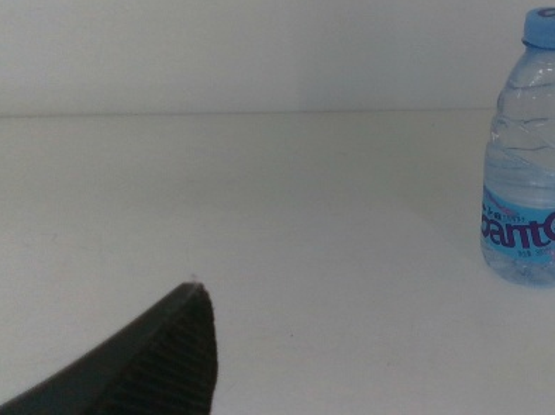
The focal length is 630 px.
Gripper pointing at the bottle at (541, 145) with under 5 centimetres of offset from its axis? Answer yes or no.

No

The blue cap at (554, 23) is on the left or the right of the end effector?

Right

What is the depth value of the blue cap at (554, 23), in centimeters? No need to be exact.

Approximately 34 centimetres

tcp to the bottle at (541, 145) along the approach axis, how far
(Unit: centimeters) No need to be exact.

Approximately 24 centimetres

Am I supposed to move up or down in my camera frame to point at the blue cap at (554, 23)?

Up

